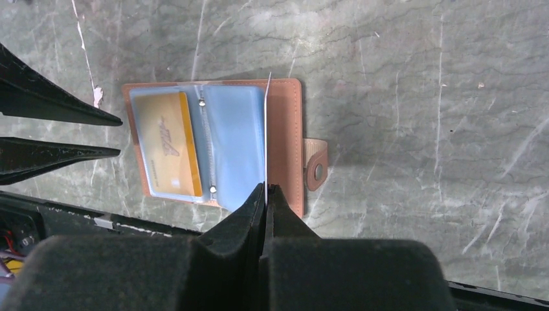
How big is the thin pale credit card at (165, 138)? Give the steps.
True size ≈ 8.4 cm
Endpoints: (158, 95), (175, 194)
Size in pixels = √((175 − 158)² + (194 − 95)²) = 100 px
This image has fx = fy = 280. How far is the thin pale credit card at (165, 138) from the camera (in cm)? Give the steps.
Depth = focal length × true size / size in pixels = 280 × 8.4 / 100 = 23.5 cm
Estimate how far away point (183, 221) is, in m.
0.27
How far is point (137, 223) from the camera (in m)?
0.29
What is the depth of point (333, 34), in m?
0.17
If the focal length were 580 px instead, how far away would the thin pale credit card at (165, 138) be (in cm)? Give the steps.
Depth = focal length × true size / size in pixels = 580 × 8.4 / 100 = 48.7 cm
